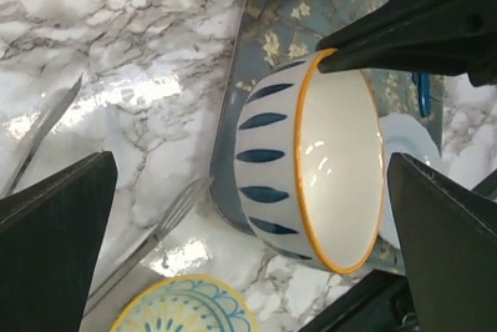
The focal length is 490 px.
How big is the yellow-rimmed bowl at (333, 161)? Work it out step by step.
True size: about 9.4 cm
Edges: (308, 55), (308, 262)
Size in the image = 262 - 55 = 207 px
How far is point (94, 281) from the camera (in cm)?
34.9
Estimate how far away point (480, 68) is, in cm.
25.1
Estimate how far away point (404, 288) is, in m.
0.536
